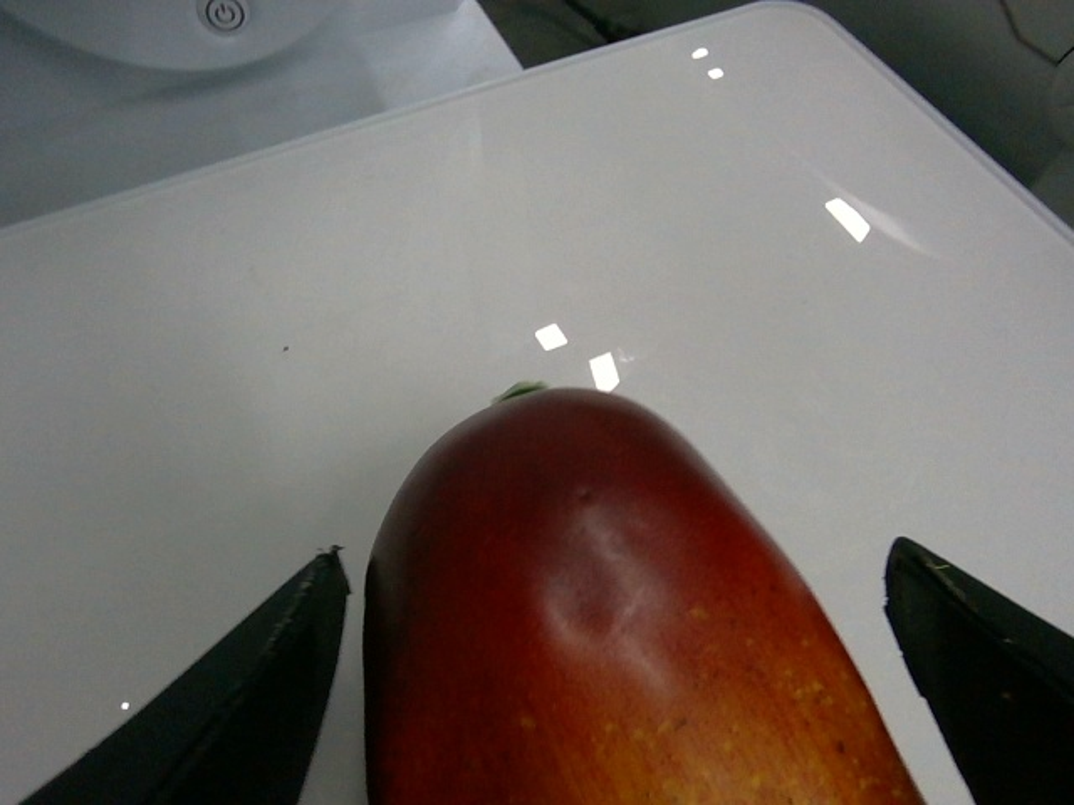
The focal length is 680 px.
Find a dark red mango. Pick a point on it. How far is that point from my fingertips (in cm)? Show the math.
Where the fingertips would meet: at (611, 568), depth ≈ 10.0 cm
Dark red mango: at (591, 636), depth ≈ 7.1 cm
Forward = object depth − fingertip depth = 7.1 − 10.0 = -2.9 cm
Right of the fingertips ≈ -0.5 cm
Down from the fingertips ≈ 0.1 cm
Straight-line distance = √(forward² + right² + down²) = √((-2.9)² + (-0.5)² + 0.1²) = 2.9 cm
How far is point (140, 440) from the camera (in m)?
0.15
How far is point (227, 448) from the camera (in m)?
0.15
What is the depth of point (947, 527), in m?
0.14
